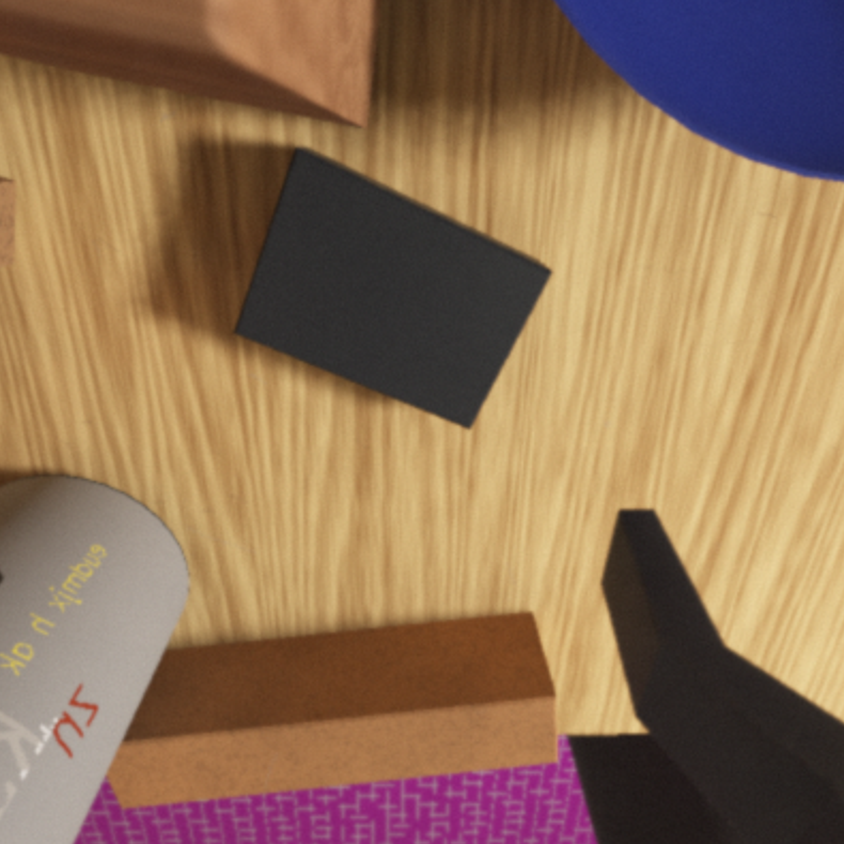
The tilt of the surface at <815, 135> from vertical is 39°.
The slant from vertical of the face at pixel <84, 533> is 0°.
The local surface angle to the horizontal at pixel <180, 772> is 0°.
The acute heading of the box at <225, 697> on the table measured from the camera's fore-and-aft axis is 88°.
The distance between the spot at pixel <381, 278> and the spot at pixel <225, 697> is 0.133 m.
